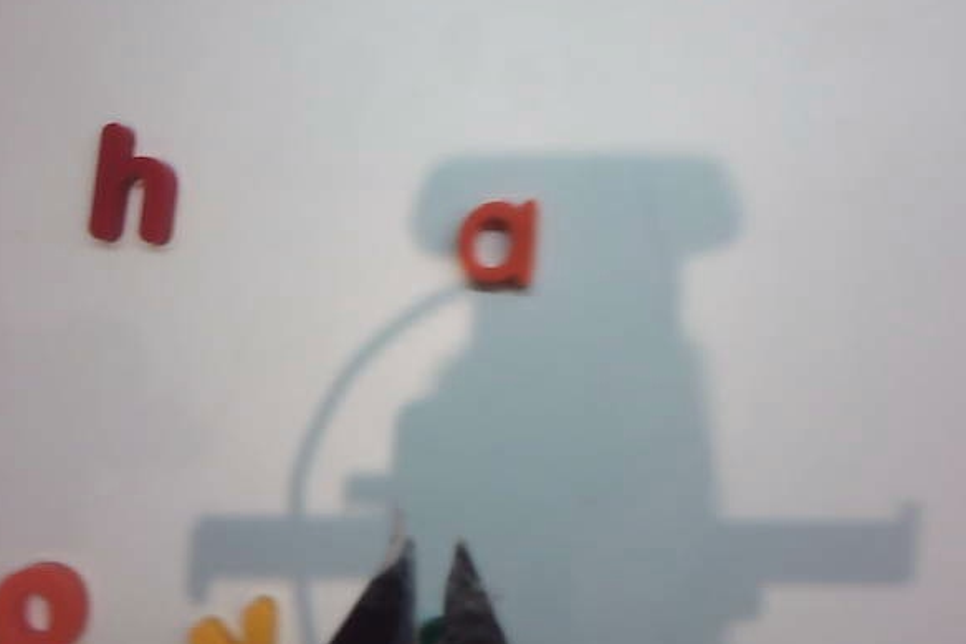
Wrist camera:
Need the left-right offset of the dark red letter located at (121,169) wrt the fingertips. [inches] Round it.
4in left
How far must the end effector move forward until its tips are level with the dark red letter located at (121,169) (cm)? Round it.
roughly 12cm
